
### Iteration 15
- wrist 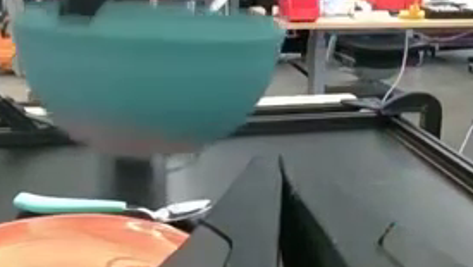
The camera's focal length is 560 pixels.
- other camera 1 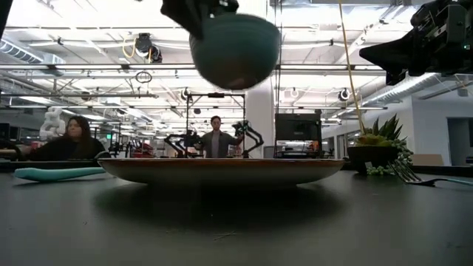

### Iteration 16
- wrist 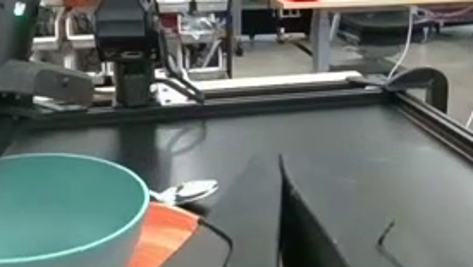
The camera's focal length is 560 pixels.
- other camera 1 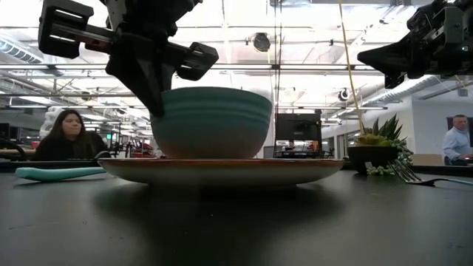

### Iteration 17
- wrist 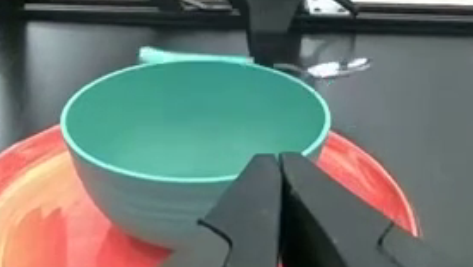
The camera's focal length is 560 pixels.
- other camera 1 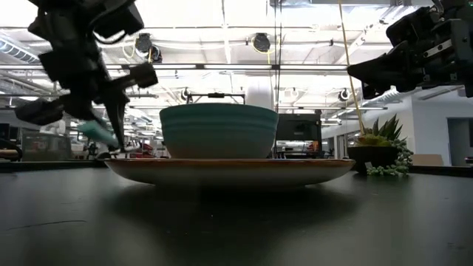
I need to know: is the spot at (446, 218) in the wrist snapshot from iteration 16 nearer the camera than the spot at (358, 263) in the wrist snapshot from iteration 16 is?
No.
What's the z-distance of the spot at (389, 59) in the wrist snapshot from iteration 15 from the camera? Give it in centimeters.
Roughly 284.8cm.
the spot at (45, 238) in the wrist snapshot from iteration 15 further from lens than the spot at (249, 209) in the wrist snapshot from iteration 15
Yes.
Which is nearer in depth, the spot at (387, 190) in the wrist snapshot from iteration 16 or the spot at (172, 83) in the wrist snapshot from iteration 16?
The spot at (387, 190) in the wrist snapshot from iteration 16.
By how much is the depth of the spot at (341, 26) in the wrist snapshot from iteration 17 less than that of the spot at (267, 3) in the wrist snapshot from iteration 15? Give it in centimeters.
194.7cm.
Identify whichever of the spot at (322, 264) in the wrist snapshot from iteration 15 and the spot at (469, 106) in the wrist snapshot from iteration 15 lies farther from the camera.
The spot at (469, 106) in the wrist snapshot from iteration 15.
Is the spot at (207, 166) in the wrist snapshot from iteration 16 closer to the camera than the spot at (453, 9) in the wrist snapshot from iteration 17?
Yes.
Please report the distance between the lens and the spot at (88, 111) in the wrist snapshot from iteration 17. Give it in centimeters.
Roughly 33.7cm.
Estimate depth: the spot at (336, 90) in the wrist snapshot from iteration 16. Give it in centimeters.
Roughly 78.6cm.
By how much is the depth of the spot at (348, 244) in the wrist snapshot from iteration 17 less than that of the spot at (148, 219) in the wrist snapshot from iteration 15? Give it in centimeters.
44.3cm.
